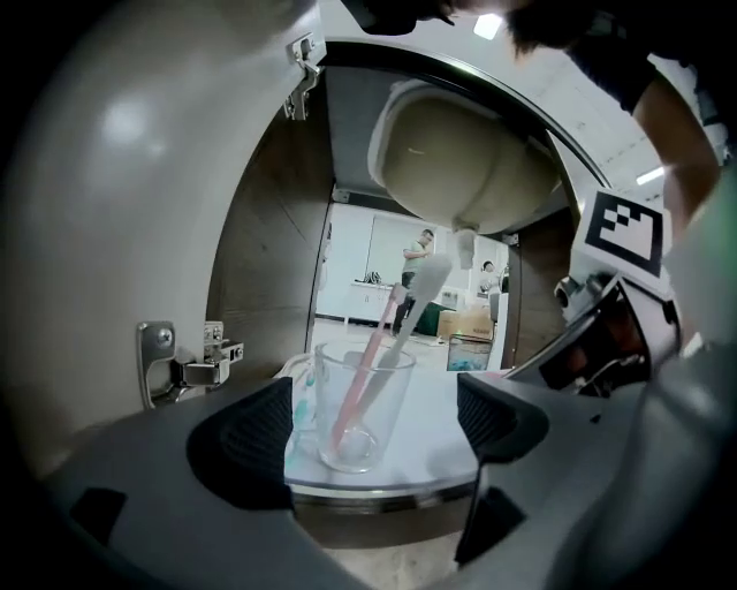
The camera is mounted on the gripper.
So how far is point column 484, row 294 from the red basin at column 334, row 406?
not in the image

